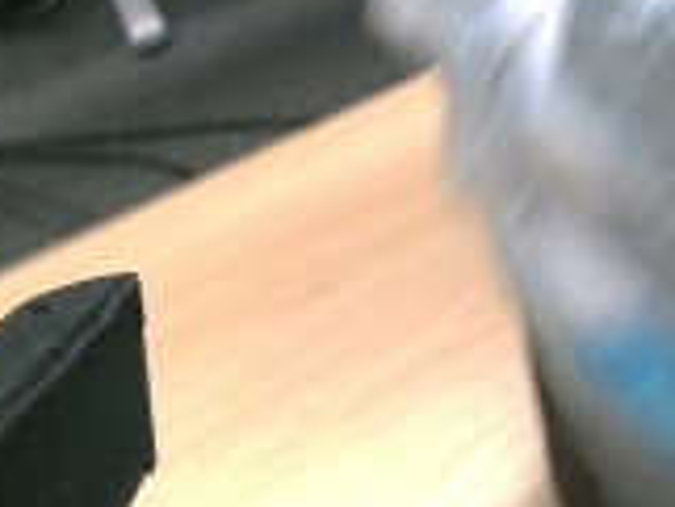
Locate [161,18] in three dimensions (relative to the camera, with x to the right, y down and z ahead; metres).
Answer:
(-0.332, -0.449, 1.797)

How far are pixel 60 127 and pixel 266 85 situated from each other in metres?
0.373

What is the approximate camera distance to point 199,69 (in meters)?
1.711

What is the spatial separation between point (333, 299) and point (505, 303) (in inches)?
3.35

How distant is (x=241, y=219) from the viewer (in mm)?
504

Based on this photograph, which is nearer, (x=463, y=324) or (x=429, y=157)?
(x=463, y=324)

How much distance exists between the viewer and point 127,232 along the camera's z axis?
1.690ft

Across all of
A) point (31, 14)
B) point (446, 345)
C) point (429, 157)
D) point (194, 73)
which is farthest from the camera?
point (31, 14)

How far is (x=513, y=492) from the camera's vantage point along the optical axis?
0.364 m

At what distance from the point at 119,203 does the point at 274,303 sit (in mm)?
1098

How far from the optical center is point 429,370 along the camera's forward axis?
1.358 feet

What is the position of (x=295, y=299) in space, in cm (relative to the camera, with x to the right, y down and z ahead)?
(-2.0, 2.3, 45.8)

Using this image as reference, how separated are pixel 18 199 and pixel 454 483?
4.371ft

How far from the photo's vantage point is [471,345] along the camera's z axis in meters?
0.417

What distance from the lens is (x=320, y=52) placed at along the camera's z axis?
167.2 cm

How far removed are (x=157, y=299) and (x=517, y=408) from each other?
196mm

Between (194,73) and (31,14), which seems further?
(31,14)

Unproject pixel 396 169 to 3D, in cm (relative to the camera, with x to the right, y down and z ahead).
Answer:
(3.4, -4.6, 50.7)

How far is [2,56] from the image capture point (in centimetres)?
186.5

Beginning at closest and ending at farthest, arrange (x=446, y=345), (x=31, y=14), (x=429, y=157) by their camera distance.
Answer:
(x=446, y=345) < (x=429, y=157) < (x=31, y=14)

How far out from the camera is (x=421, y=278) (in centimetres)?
45.0

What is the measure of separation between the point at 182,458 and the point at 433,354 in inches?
4.80

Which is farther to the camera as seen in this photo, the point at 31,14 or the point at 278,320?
the point at 31,14
